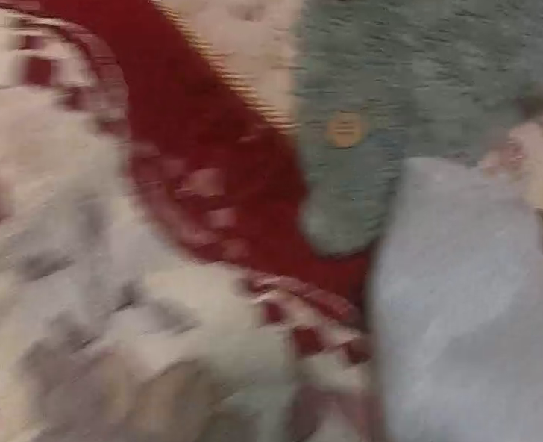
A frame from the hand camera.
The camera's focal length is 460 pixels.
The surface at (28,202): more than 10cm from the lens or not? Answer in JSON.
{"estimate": true}
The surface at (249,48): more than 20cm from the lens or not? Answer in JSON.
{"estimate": true}
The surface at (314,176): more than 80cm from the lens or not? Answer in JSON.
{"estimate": false}
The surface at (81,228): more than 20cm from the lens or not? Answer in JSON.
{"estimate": true}
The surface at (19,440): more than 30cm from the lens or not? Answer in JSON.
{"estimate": false}
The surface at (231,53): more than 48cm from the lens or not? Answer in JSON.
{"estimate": false}
